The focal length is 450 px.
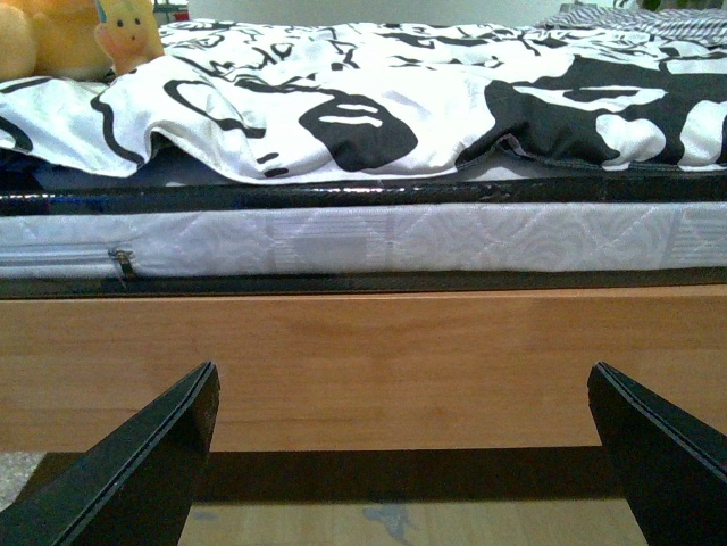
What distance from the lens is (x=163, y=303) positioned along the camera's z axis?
12.65 inches

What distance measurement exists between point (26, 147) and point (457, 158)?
273 mm

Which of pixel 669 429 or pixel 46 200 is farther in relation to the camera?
pixel 46 200

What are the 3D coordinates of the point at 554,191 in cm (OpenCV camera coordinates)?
(12.8, -5.8, 30.1)

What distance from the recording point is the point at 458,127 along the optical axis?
11.94 inches

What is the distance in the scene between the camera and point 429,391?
1.210ft

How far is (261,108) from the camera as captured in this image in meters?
0.329

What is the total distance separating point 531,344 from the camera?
0.345 m

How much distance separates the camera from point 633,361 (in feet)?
1.167

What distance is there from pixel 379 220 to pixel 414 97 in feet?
0.339

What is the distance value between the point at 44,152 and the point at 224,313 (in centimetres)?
15.1

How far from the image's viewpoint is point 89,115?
292 mm

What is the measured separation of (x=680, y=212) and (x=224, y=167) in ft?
1.004

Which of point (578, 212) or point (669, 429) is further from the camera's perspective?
point (578, 212)

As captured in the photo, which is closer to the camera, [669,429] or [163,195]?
[669,429]

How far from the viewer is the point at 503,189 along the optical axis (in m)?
0.297

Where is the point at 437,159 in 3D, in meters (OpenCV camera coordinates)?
(0.048, -0.077, 0.294)
